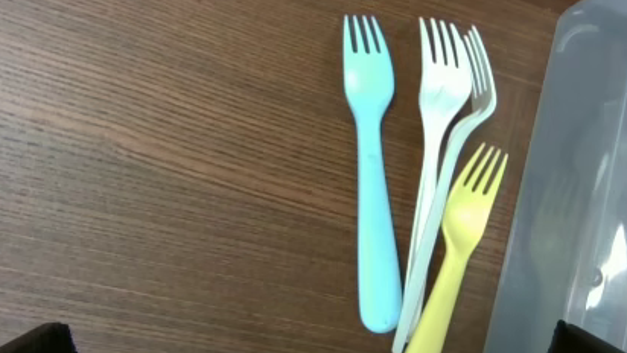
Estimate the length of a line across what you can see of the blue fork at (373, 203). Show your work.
Real size ≈ 15.8 cm
Edges: (366, 16), (378, 333)
Apparent size = √((378 - 366)² + (333 - 16)²) = 317 px
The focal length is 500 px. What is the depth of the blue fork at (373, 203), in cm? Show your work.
Depth = focal length · real size / apparent size = 500 · 15.8 / 317 = 24.9 cm
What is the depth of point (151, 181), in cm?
22.6
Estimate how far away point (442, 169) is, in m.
0.252
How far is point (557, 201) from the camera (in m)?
0.273
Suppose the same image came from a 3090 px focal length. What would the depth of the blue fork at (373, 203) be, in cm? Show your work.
Depth = focal length · real size / apparent size = 3090 · 15.8 / 317 = 154.0 cm
